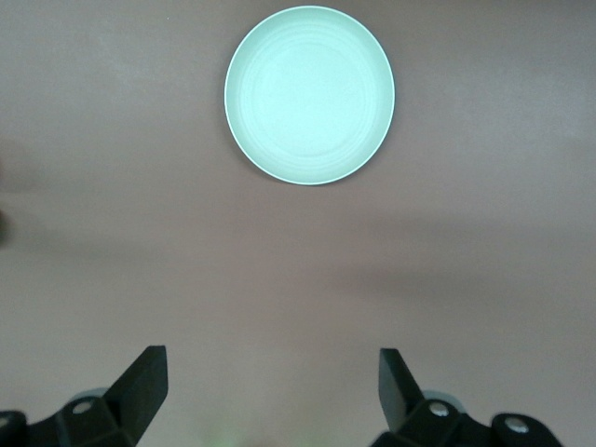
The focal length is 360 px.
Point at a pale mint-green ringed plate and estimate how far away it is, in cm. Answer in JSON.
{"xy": [309, 100], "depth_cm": 49.2}
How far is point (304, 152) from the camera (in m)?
0.508
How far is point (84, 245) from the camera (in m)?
0.546
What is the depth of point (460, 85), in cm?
49.3
